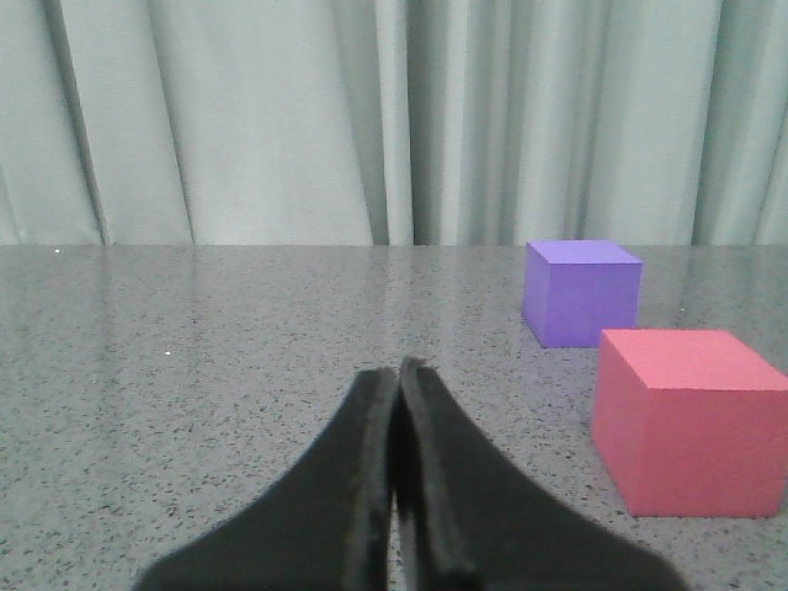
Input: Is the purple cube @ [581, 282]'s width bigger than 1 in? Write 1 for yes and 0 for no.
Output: 1
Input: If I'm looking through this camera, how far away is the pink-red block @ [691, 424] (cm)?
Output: 23.9 cm or so.
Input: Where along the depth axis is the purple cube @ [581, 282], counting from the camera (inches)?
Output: 15.6 in.
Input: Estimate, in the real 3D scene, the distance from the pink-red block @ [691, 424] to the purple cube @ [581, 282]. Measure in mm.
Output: About 166 mm apart.
